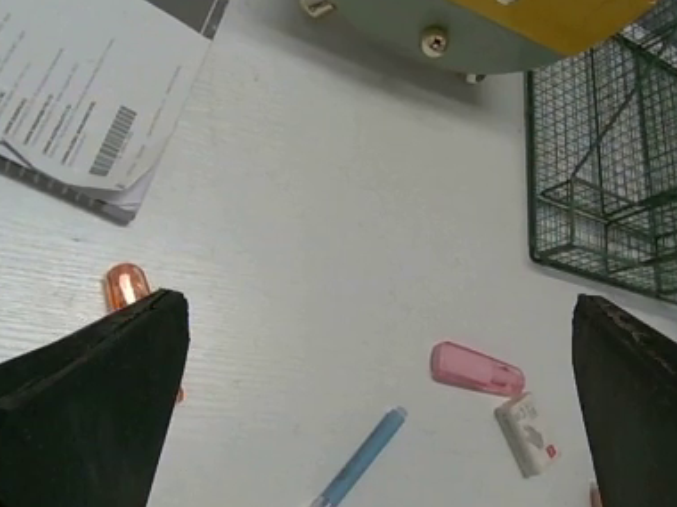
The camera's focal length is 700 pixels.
Looking at this photo's reflection in a mirror, which side of the picture is the pink cap seen at (x=460, y=365) on, right or left? left
Hit the pink cap seen at (x=460, y=365) from its right side, as seen in the image: would it move toward the picture's middle? yes
